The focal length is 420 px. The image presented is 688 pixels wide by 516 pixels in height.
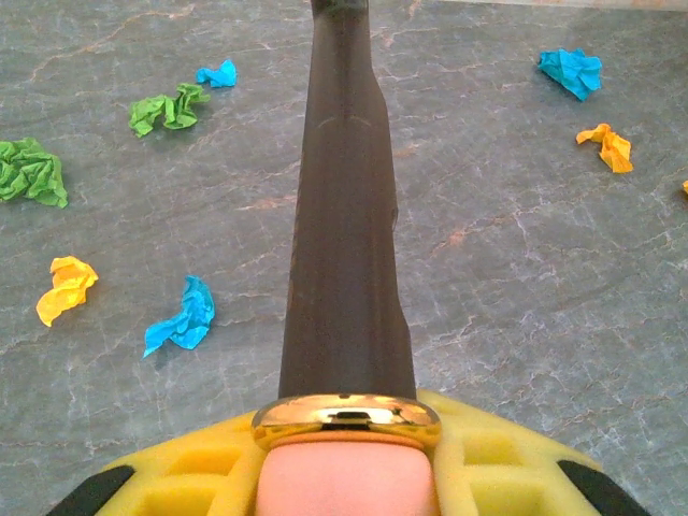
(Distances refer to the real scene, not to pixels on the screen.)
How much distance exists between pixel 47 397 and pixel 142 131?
0.766ft

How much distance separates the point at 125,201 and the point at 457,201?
0.287 meters

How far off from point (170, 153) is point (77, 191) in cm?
8.3

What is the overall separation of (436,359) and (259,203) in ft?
0.631

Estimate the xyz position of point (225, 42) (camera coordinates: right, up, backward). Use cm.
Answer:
(-12.4, 23.6, -45.7)

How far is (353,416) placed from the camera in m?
0.060

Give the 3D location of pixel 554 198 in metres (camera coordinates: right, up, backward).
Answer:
(0.199, 0.056, -0.388)

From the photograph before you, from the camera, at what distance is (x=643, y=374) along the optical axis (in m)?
0.316

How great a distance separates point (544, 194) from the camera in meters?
0.389

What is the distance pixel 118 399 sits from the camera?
0.282 meters

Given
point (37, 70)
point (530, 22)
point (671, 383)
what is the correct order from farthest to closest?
point (530, 22) > point (37, 70) > point (671, 383)

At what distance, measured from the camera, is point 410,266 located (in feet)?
1.131

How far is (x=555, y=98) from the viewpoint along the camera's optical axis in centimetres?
45.2

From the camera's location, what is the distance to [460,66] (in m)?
0.466

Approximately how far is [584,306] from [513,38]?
1.117 ft

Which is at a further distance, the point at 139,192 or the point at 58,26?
the point at 58,26

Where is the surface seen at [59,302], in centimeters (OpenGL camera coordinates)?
(-19.5, -3.0, -29.3)

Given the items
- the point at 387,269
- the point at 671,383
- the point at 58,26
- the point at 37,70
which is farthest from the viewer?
the point at 58,26

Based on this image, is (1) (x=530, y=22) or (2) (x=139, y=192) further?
(1) (x=530, y=22)

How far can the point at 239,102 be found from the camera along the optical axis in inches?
16.37

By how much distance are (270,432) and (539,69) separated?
0.531m

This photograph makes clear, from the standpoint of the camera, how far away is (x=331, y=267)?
0.076 metres

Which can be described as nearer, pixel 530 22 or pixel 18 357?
pixel 18 357
